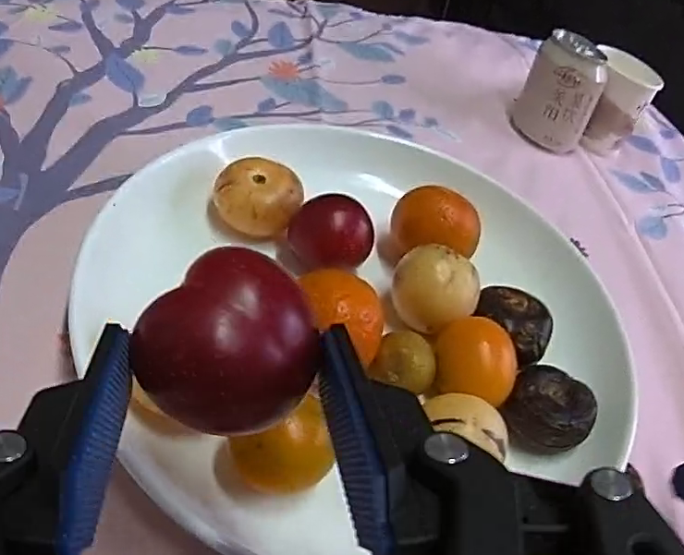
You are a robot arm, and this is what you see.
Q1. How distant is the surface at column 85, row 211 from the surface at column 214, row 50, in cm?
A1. 21.9

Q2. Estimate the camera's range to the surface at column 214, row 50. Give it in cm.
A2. 42.5

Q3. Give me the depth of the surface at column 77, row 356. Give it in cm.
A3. 17.8

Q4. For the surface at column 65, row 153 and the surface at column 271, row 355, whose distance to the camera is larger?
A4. surface at column 65, row 153

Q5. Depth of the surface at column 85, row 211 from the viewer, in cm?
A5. 26.9

